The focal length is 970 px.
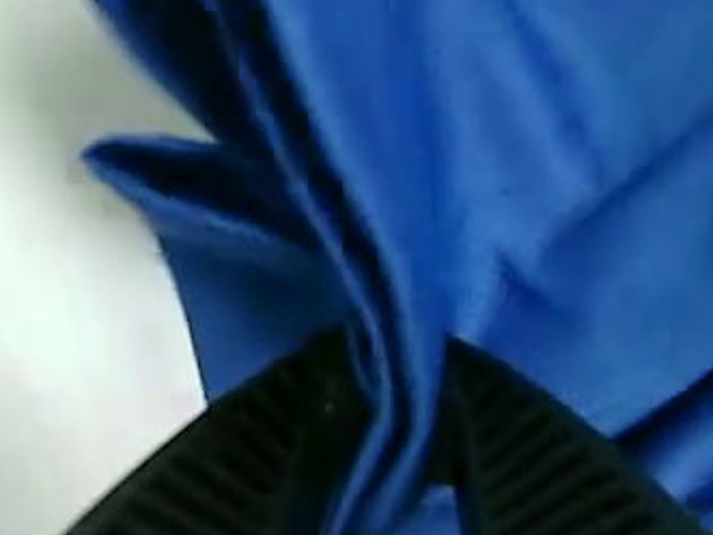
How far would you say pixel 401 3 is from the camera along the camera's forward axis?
15.5 cm

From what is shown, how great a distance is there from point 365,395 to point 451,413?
13 millimetres

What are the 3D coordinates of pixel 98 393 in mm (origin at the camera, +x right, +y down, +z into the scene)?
(-60, 29, 238)

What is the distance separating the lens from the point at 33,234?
22.3 centimetres

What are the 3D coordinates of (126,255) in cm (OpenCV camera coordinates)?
(-5.1, -0.3, 22.4)

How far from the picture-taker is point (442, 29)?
0.528 feet

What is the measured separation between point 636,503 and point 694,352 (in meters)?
0.093

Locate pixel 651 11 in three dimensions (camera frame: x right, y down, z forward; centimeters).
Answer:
(5.4, -4.7, 17.2)

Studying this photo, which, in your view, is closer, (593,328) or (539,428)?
(539,428)

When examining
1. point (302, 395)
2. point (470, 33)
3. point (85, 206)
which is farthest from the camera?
point (85, 206)

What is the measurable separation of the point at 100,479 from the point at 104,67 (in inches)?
4.00

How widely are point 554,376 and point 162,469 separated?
3.67 inches

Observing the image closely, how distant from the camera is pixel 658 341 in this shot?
0.592 feet

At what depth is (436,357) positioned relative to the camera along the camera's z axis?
13.1 centimetres

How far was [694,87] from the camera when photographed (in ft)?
0.574

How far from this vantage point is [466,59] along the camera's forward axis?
164mm

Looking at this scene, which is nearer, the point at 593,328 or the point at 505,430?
the point at 505,430

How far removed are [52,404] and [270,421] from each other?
0.465 ft

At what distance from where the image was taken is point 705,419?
7.31 inches

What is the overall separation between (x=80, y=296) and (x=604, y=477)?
0.156 meters

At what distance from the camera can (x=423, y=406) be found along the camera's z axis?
125 millimetres

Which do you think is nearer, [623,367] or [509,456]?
[509,456]

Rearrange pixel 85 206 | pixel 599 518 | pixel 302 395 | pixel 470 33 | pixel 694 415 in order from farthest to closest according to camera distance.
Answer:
pixel 85 206 → pixel 694 415 → pixel 470 33 → pixel 302 395 → pixel 599 518
